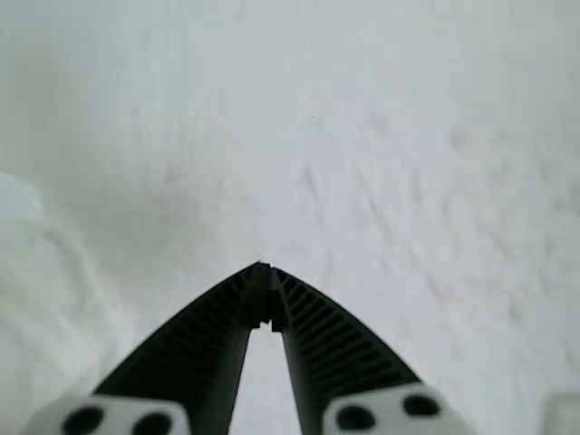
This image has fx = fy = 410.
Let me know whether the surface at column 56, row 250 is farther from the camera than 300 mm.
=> No
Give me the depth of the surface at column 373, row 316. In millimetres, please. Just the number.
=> 190
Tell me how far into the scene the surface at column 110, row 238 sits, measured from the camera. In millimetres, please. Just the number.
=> 194
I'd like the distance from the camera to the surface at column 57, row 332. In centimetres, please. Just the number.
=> 19.4
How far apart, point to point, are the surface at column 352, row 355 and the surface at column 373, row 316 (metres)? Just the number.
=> 0.103
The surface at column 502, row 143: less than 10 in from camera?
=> Yes
